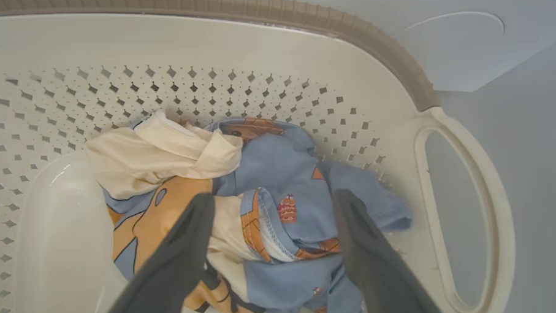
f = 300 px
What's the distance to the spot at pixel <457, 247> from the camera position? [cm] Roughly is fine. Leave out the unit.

28

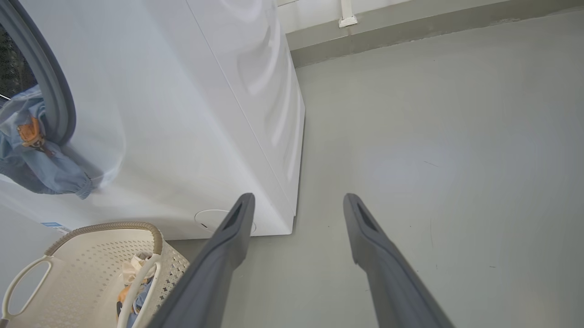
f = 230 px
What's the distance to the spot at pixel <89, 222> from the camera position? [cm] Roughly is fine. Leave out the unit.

44

